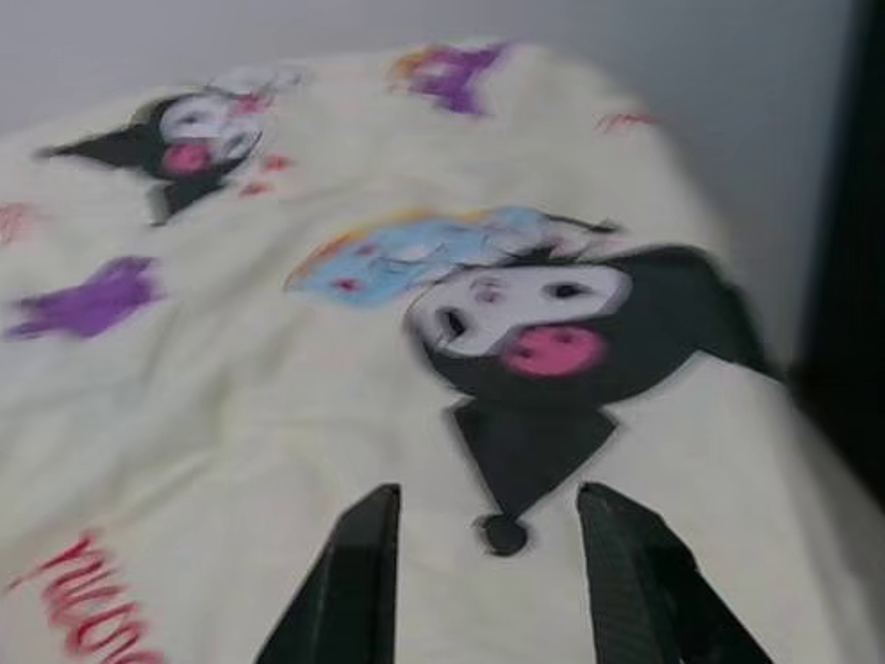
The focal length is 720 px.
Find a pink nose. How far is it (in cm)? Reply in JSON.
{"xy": [546, 352], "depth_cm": 31.7}
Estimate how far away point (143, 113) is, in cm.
71.0
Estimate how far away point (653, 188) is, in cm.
44.8
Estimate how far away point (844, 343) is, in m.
0.914
